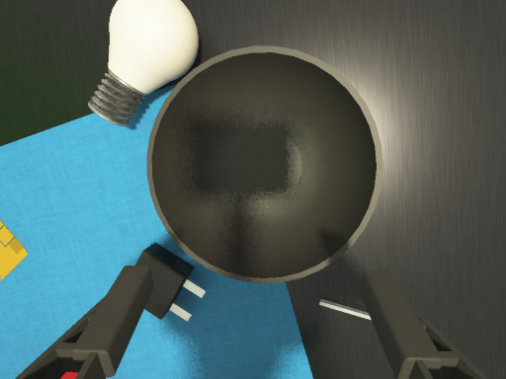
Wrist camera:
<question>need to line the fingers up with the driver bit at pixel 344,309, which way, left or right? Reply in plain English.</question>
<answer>Should be right.</answer>
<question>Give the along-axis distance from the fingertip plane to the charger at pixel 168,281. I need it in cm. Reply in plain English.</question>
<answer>Around 7.2 cm to go.</answer>
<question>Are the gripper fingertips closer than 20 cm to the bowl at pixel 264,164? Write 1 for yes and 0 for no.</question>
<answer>1</answer>
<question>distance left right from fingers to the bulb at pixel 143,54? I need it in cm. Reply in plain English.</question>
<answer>Probably 6.2 cm left.</answer>
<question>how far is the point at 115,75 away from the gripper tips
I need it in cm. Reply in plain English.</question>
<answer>Distance is 14.1 cm.</answer>
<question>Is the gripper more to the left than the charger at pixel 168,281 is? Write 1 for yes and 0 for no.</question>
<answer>0</answer>
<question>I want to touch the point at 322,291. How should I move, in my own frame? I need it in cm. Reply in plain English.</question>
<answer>Roughly 4.7 cm right, 8.3 cm down and 7.6 cm forward.</answer>
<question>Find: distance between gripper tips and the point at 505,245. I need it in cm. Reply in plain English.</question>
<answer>roughly 18.0 cm</answer>
